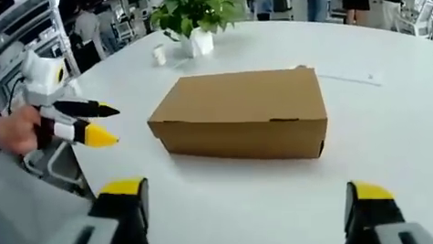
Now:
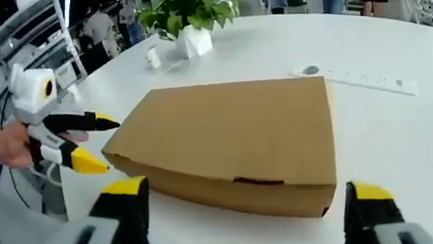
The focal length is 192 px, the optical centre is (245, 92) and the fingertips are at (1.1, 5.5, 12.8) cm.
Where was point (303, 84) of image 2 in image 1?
[298, 72]
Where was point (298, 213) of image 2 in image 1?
[298, 152]
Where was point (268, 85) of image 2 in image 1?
[271, 73]
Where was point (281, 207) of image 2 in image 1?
[283, 148]
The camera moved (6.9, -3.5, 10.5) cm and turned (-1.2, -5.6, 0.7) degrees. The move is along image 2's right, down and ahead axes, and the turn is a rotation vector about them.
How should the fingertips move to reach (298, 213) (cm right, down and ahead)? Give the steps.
Match in image 1: (298, 152)
Lens distortion: too large to triangulate
Depth ≈ 16.8 cm
Right of the camera ≈ 5.5 cm
Down from the camera ≈ 12.7 cm
From the fingertips = (right, down, depth) - fingertips = (5.5, 12.7, 16.8) - (1.1, 5.5, 12.8) = (4.4, 7.2, 4.0) cm
Between the fingers? no
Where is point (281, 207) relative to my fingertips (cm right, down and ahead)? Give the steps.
Match in image 1: (283, 148)
Lens distortion: too large to triangulate
Depth ≈ 16.5 cm
Right of the camera ≈ 3.5 cm
Down from the camera ≈ 11.5 cm
From the fingertips = (right, down, depth) - fingertips = (3.5, 11.5, 16.5) - (1.1, 5.5, 12.8) = (2.4, 6.0, 3.7) cm
Between the fingers? no
